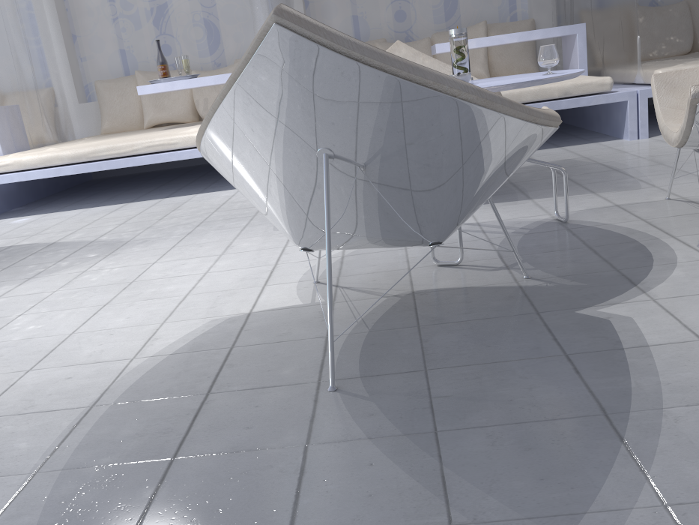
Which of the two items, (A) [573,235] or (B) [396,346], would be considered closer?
(B) [396,346]

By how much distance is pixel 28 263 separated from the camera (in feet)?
9.87

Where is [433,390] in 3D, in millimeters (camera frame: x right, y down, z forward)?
(166, 252, 1314)

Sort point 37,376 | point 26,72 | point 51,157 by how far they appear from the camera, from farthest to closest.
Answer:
1. point 26,72
2. point 51,157
3. point 37,376

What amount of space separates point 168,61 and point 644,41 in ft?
13.9

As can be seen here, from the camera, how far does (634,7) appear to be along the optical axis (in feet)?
12.8

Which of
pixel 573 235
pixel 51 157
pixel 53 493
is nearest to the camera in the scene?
pixel 53 493

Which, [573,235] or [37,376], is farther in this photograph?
[573,235]

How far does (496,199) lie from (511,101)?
1.66m

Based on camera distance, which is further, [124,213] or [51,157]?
[51,157]

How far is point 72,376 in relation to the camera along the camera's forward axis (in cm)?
165

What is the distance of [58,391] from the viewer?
5.13ft

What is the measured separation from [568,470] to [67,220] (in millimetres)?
3758

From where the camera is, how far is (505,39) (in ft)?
15.5

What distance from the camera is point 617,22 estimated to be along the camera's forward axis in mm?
4269

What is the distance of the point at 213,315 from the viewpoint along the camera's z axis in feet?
6.39

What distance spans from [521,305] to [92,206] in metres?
3.60

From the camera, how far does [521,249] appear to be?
2162 millimetres

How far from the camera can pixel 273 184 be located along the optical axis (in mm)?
1519

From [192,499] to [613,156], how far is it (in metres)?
3.22

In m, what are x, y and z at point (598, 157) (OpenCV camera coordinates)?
(1.37, -0.58, 3.65)

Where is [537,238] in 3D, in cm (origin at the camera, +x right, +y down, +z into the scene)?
(64, -8, 226)

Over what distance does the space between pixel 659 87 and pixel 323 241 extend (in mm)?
1592
